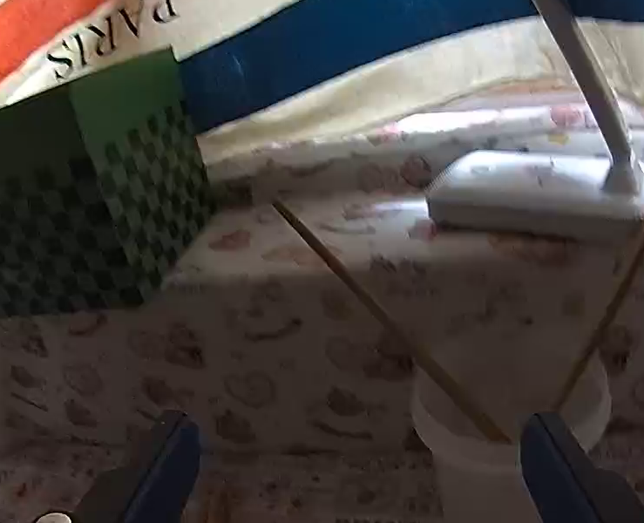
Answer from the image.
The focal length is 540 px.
[INFO] the green checkered box at 66,212 z distance from camera: 10.8 inches
[INFO] more distant: point 294,498 or the white desk lamp at 537,194: Point 294,498
[INFO] point 72,125 distance from viewpoint: 9.8 inches
[INFO] range to point 438,444: 8.9 inches
